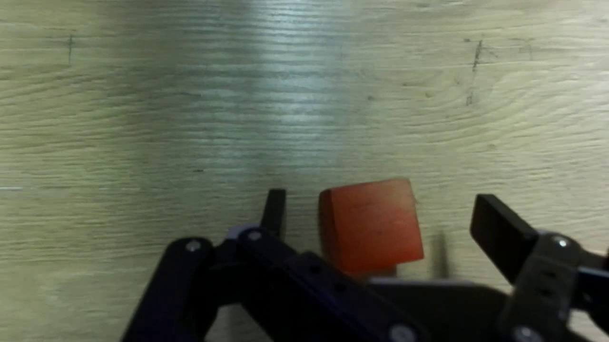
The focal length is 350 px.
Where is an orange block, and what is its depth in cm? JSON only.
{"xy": [368, 222], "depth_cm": 18.1}
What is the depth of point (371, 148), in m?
0.215
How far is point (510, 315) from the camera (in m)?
0.075
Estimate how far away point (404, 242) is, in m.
0.181
